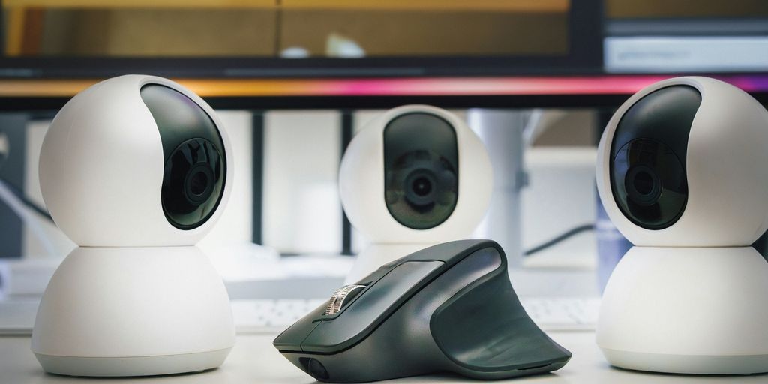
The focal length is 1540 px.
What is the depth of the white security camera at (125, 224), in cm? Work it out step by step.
Endpoints: (132, 74), (132, 376)
Real size ≈ 11.3 cm
Apparent size = 376 - 74 = 302 px
Depth = focal length × real size / apparent size = 1540 × 11.3 / 302 = 57.6 cm
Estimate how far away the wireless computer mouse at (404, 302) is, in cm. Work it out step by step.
Endpoints: (273, 345), (553, 340)
Real size ≈ 10.1 cm
Apparent size = √((553 - 273)² + (345 - 340)²) = 280 px
Depth = focal length × real size / apparent size = 1540 × 10.1 / 280 = 55.5 cm
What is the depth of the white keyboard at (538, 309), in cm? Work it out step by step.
Endpoints: (233, 316), (597, 313)
Real size ≈ 16.9 cm
Apparent size = √((597 - 233)² + (316 - 313)²) = 364 px
Depth = focal length × real size / apparent size = 1540 × 16.9 / 364 = 71.5 cm
